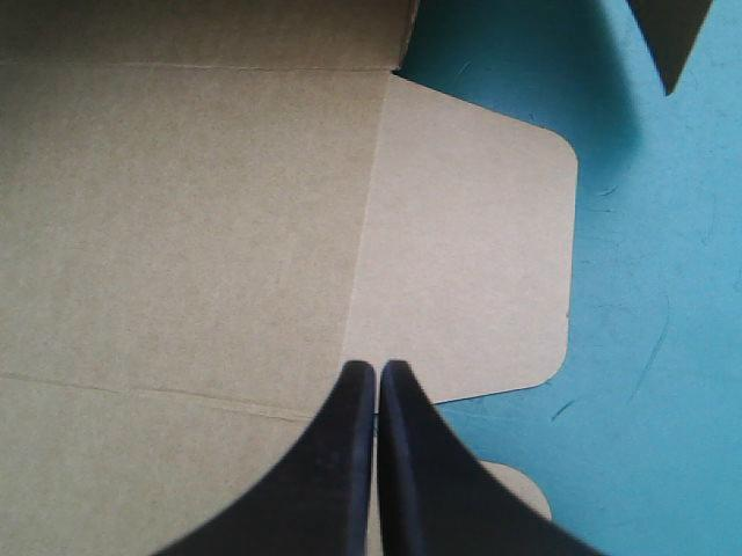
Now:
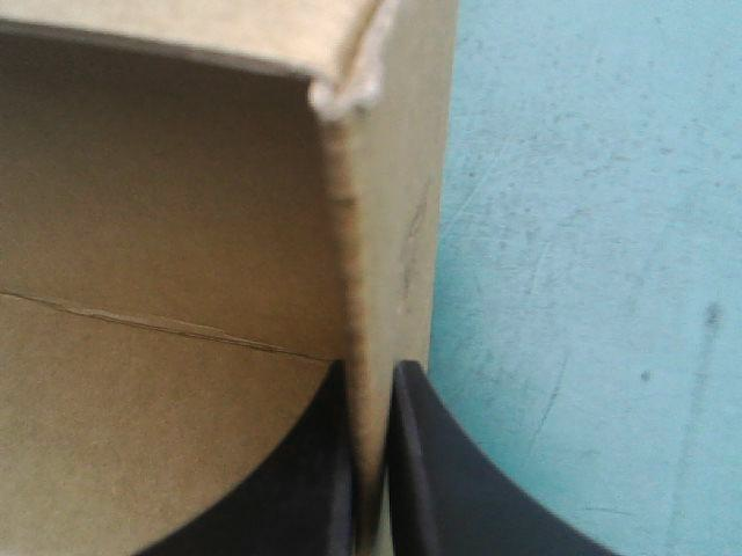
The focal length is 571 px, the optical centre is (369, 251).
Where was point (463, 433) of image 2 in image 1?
on the gripper
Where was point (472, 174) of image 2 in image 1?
out of view
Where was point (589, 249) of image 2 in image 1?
out of view
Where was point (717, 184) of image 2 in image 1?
out of view
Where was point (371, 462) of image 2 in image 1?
on the gripper
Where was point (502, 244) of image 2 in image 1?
out of view
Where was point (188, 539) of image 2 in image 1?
on the gripper
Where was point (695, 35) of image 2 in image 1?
out of view
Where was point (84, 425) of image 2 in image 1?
out of view
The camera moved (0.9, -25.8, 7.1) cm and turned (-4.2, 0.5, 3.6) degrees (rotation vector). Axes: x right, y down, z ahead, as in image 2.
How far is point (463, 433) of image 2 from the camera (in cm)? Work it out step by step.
Match in image 1: it moves with the camera, so can't triangulate
Depth by eye ≈ 8.9 cm
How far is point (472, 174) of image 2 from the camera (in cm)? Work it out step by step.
Match in image 1: out of view, so can't triangulate
Depth by eye ≈ 27.4 cm
